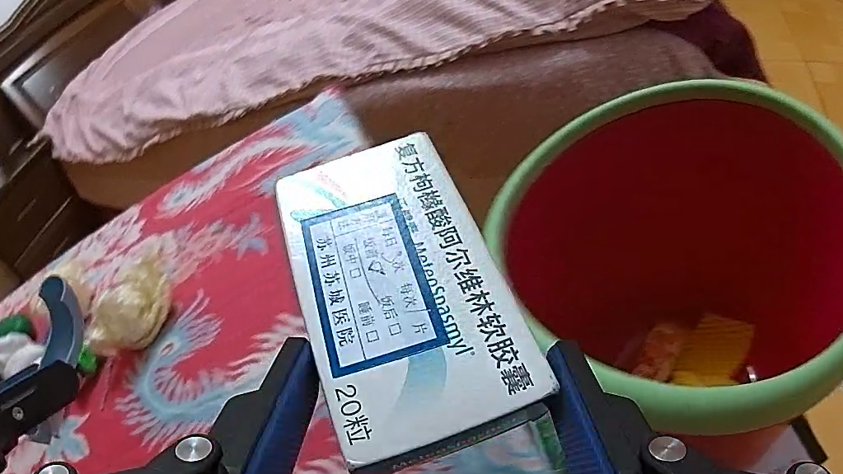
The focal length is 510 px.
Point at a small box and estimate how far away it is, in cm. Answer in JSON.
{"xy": [431, 362], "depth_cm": 10.7}
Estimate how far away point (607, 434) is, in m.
0.079
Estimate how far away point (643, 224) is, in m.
0.389
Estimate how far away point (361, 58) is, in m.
0.776
